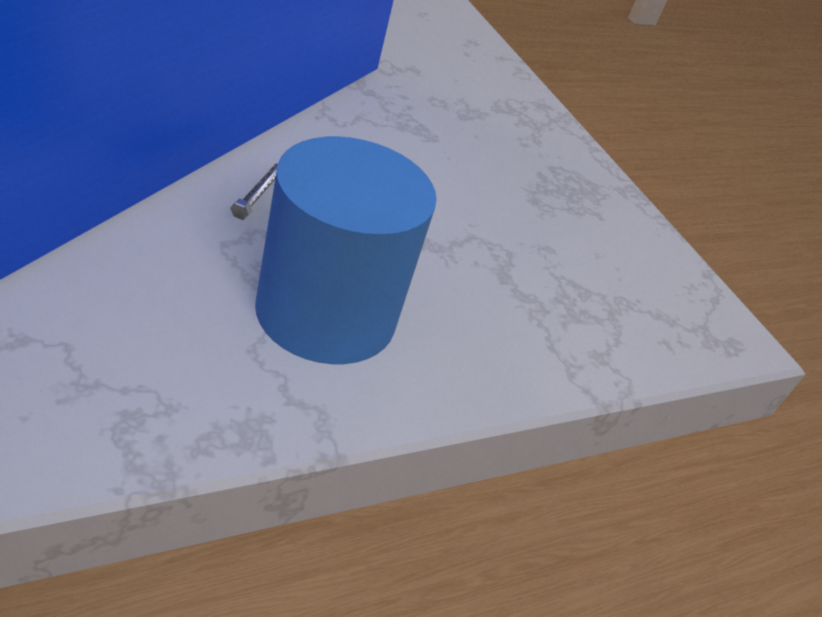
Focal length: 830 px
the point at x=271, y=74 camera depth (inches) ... 12.2
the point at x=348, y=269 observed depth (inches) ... 8.8
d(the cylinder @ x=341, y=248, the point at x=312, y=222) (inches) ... 0.4
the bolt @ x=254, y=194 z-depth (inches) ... 11.5
